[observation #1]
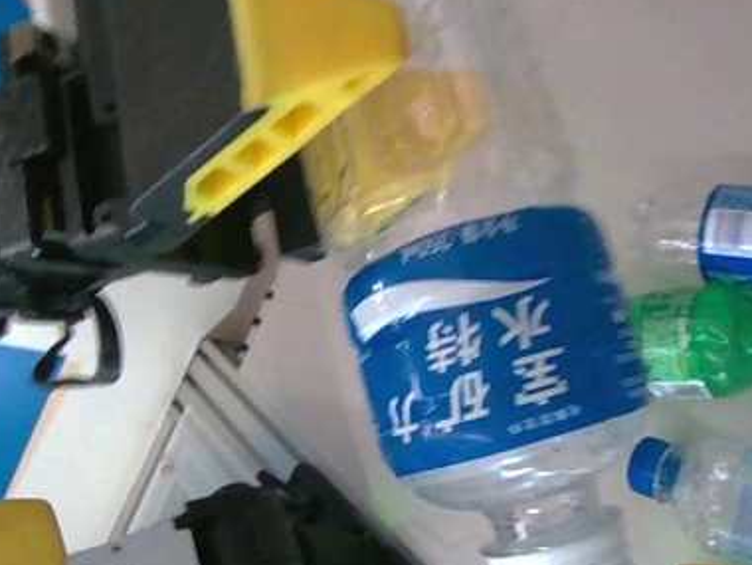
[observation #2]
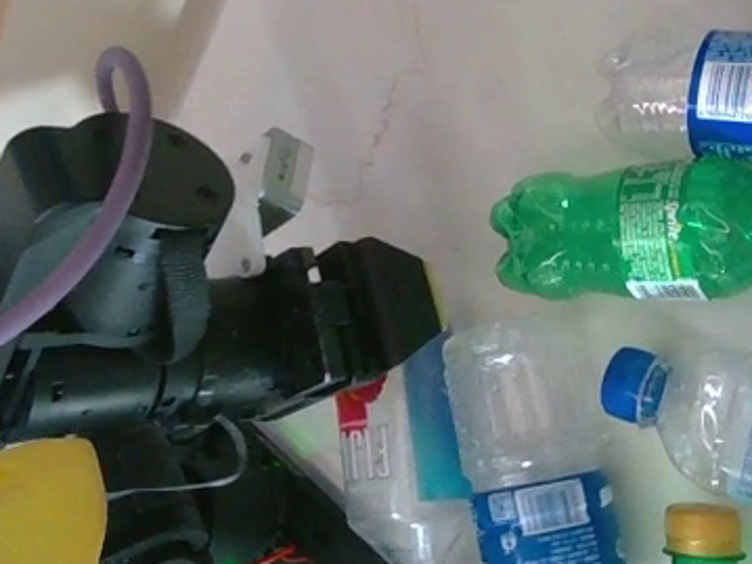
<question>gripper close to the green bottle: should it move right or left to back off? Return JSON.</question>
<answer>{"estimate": "left"}</answer>
